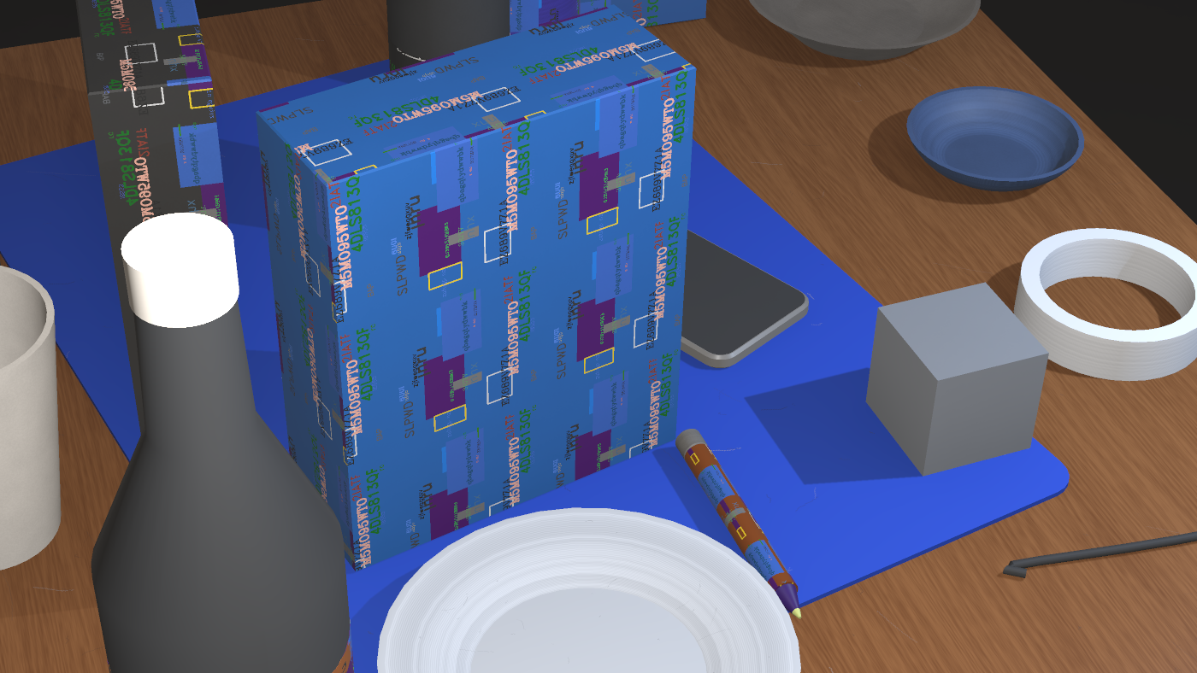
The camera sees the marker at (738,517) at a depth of eighty-nine centimetres.
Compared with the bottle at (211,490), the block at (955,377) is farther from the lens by thirty-two centimetres.
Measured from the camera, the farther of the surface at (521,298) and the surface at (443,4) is the surface at (443,4).
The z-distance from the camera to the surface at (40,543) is eighty-nine centimetres.
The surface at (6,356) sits eighty-nine centimetres from the camera.
